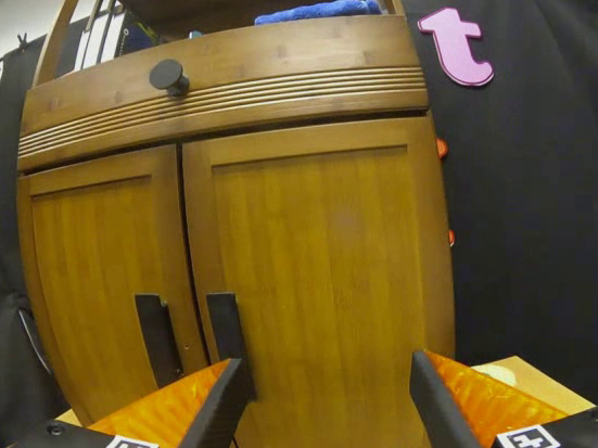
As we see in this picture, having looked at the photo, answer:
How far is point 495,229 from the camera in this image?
0.787 meters

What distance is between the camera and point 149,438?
0.263 feet

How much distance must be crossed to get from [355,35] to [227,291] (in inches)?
14.35

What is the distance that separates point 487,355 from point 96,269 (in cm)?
95.2

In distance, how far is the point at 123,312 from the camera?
0.368 metres

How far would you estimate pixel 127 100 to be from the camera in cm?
36.6

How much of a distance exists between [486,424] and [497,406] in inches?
0.48

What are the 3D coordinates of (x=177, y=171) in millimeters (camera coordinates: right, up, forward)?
(-135, 64, 365)

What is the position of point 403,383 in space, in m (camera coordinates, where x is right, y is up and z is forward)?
(0.117, -0.210, 0.350)

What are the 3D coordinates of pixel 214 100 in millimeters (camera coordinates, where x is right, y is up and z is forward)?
(-96, 155, 358)

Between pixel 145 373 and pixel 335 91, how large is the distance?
44.1cm

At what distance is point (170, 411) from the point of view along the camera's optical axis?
10.0 centimetres

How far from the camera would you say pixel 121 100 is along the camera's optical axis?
36.7 centimetres

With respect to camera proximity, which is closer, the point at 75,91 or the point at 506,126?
the point at 75,91

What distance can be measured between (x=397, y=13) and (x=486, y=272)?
72.3 cm

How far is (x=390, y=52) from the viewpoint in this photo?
0.347m

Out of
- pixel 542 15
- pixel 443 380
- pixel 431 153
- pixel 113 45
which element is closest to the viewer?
pixel 443 380

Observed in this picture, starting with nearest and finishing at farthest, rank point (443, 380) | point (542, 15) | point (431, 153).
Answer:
point (443, 380), point (431, 153), point (542, 15)

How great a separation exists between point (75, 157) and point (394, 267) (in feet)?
1.340

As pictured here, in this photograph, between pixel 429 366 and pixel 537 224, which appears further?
pixel 537 224

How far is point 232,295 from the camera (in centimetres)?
34.0

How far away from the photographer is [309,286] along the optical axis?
35.2 centimetres

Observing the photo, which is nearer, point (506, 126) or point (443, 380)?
point (443, 380)
